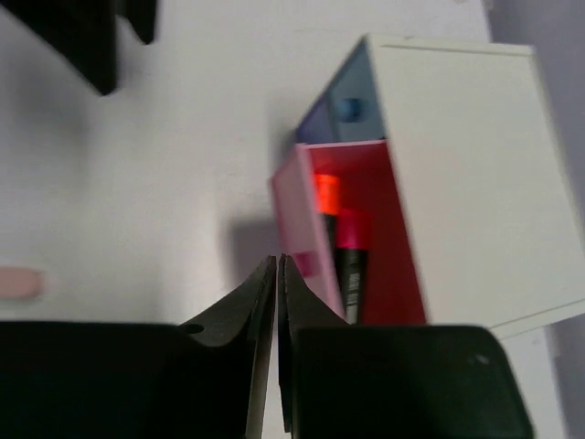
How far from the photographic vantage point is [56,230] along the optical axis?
31.0 centimetres

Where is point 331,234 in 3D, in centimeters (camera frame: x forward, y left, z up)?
(27.0, -2.9, -0.7)

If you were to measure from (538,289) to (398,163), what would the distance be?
14.2cm

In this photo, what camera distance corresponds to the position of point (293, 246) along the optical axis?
0.263m

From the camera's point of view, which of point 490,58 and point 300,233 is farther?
point 490,58

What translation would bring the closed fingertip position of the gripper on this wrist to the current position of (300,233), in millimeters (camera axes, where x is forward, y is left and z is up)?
(98, -11, 11)

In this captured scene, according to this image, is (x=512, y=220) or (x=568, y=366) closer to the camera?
(x=512, y=220)

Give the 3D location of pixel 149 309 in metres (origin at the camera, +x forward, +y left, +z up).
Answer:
(0.321, 0.129, -0.076)

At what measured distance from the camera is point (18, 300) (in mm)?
292

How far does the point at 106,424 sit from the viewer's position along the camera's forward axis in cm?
2.8

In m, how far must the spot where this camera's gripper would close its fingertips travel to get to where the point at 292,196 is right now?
0.107

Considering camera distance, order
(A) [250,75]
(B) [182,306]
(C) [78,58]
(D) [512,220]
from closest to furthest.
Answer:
1. (C) [78,58]
2. (D) [512,220]
3. (B) [182,306]
4. (A) [250,75]

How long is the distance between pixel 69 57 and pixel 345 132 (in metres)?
0.198

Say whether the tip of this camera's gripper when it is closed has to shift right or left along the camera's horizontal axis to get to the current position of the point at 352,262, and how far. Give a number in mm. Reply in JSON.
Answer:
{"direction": "right", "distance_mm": 51}

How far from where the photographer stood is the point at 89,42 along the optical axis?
0.606 feet

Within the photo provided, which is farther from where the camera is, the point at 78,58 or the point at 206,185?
the point at 206,185

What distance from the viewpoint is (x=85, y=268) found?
312 mm

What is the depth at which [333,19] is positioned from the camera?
45.0 centimetres

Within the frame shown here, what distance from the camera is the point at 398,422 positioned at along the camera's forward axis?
2.9 cm

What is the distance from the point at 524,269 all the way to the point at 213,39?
37.4 cm

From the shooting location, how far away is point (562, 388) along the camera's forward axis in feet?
1.556

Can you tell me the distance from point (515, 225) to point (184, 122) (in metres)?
0.313

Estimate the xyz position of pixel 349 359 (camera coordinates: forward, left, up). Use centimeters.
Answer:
(3.2, -0.5, -1.2)

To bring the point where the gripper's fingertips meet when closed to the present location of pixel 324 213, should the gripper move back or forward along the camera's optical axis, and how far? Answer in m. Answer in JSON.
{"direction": "forward", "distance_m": 0.115}

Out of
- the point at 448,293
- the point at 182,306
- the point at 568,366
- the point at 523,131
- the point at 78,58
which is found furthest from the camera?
the point at 568,366

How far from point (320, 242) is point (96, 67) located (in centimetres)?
16.0

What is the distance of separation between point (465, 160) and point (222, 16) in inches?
12.31
